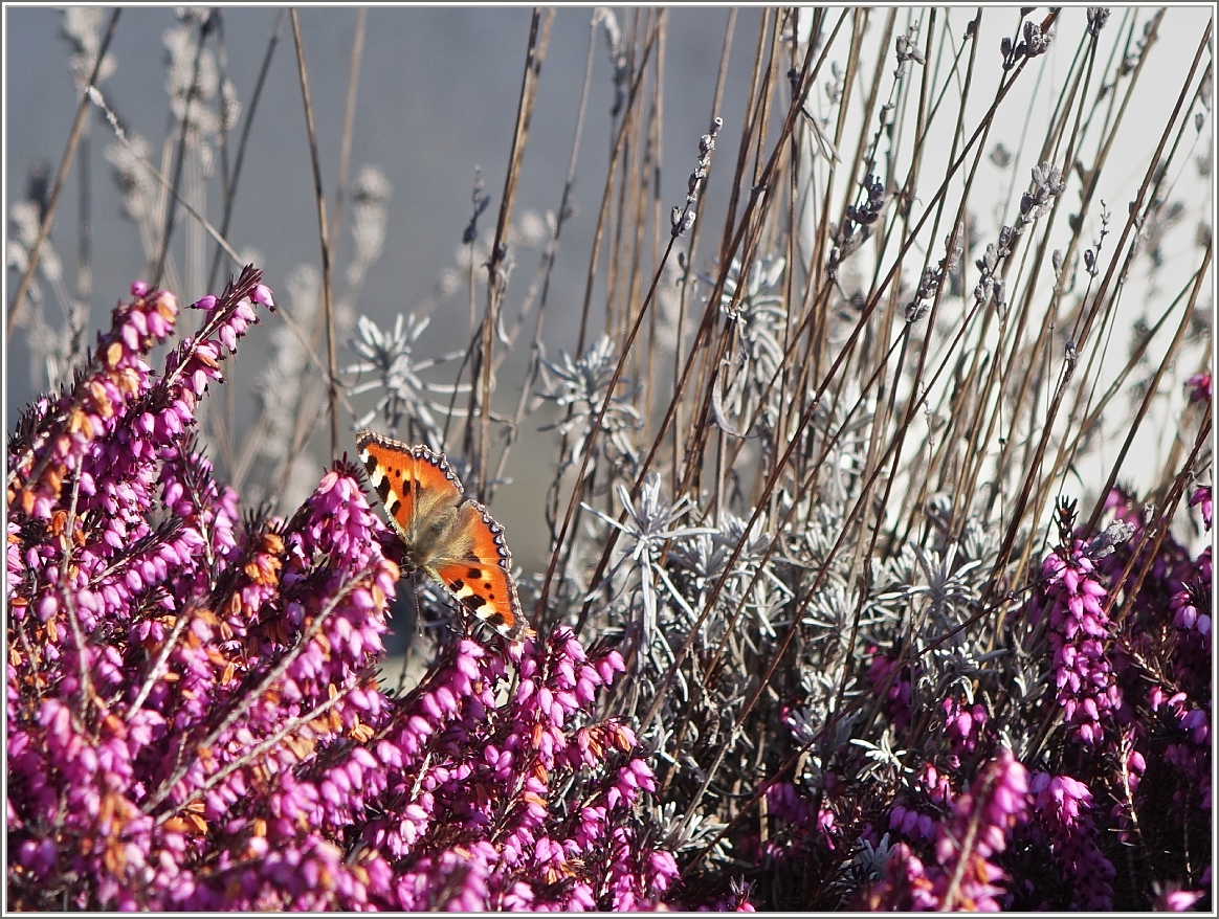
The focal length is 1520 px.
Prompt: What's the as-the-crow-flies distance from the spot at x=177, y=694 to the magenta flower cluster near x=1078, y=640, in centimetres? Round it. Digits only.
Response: 20

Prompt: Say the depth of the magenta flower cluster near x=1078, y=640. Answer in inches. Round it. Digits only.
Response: 14

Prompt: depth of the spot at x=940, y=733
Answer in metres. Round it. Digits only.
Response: 0.37

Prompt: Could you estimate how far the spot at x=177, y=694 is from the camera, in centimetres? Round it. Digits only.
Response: 30

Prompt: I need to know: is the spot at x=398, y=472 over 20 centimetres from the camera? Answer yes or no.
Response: yes

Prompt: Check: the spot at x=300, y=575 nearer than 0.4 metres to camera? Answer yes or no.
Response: yes

